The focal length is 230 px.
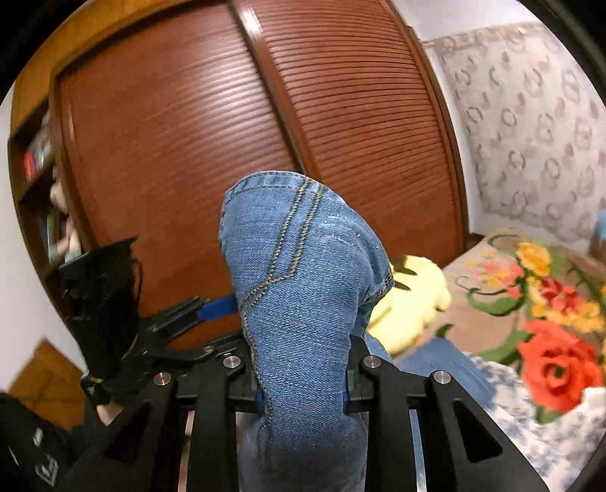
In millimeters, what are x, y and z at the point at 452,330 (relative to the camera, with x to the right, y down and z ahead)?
(432, 204, 540)

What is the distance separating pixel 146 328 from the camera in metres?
0.175

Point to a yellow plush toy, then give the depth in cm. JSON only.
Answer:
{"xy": [413, 303], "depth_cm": 56.8}

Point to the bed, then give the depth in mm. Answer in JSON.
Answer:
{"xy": [492, 303], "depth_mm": 560}

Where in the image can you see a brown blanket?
[504,329]

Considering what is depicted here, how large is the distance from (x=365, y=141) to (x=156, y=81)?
2.293 ft

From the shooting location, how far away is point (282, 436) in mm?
72

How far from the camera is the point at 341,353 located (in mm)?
85

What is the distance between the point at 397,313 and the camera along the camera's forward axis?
1.802 feet

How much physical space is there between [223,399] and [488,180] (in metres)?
1.951

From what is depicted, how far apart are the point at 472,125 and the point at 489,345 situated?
5.099 feet

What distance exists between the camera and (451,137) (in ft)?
2.653

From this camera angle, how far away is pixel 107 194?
49.9 centimetres

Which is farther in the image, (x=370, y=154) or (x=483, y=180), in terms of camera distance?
(x=483, y=180)

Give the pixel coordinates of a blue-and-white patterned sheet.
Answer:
(530, 428)

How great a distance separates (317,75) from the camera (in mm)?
552

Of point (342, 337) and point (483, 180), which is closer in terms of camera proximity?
point (342, 337)

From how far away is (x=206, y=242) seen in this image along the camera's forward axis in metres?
0.643

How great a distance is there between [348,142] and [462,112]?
1.345 m

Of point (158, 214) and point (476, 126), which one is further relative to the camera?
point (476, 126)

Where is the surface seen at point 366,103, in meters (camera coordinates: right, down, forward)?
(0.216, -0.512, 0.627)
